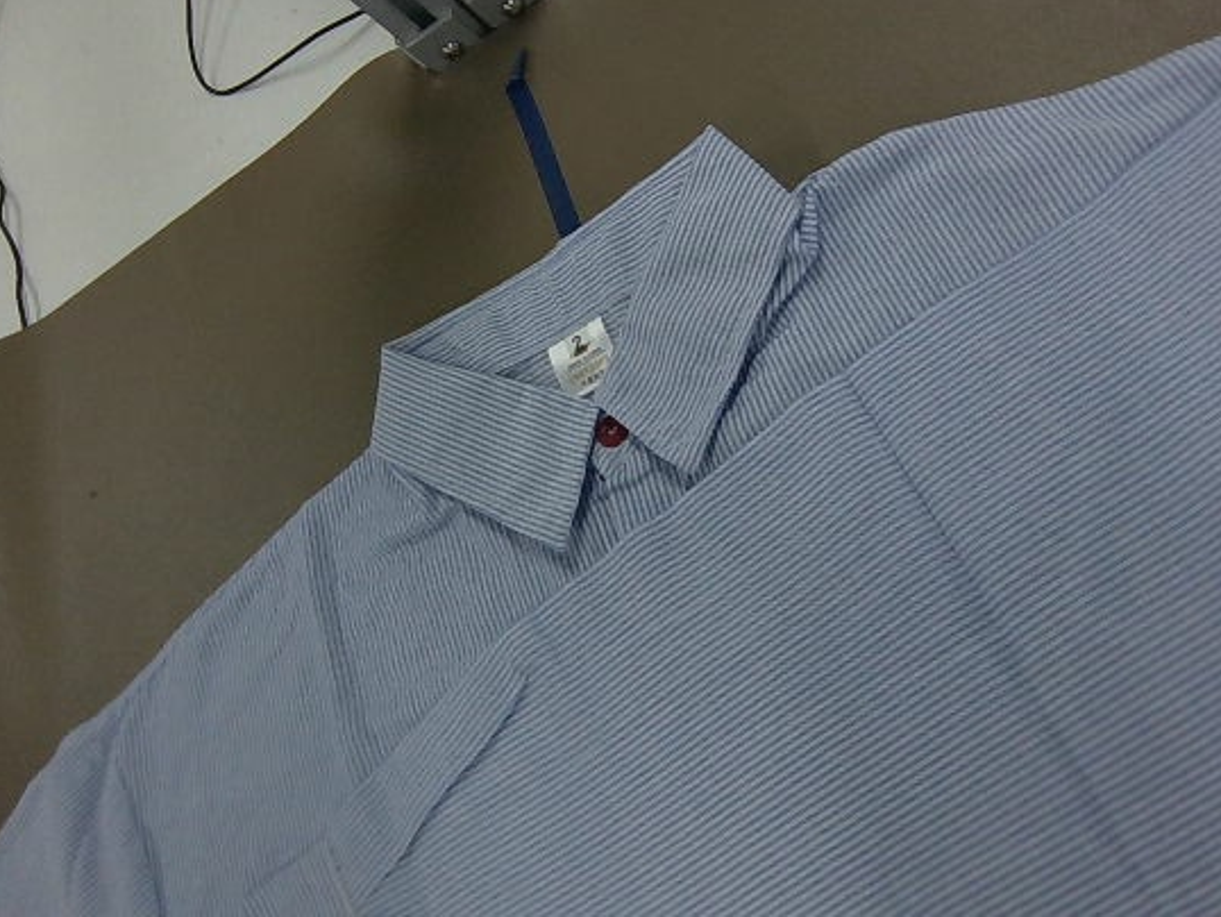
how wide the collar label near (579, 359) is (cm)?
2.4

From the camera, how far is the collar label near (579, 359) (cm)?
39.5

